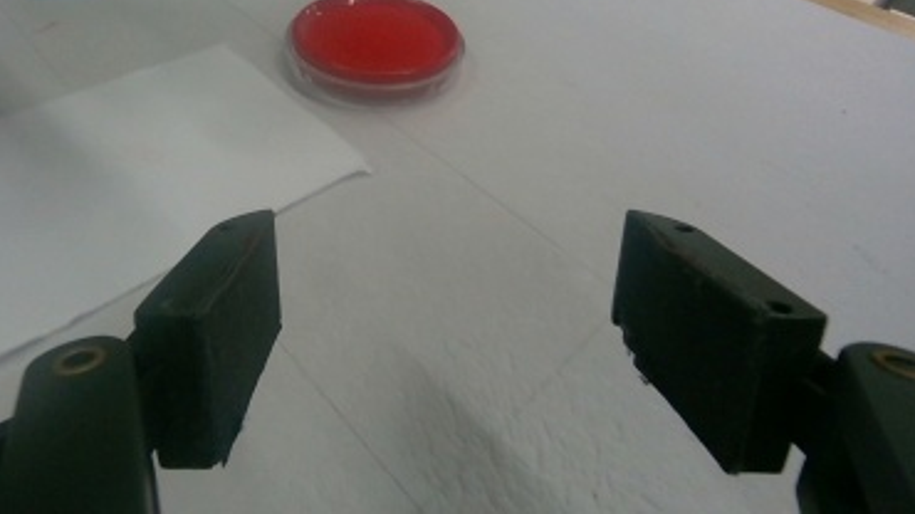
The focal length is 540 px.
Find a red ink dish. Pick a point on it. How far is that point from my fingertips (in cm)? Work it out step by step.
Where the fingertips would meet: at (442, 248), depth ≈ 11.2 cm
Red ink dish: at (372, 40), depth ≈ 23.9 cm
Ahead = object depth − fingertip depth = 23.9 − 11.2 = 12.7 cm
Right of the fingertips ≈ -2.1 cm
Down from the fingertips ≈ -8.5 cm
Distance = √(ahead² + right² + down²) = √(12.7² + (-2.1)² + (-8.5)²) = 15.4 cm
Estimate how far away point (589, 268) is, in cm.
17.6
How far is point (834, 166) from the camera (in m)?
0.22
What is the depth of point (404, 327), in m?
0.16
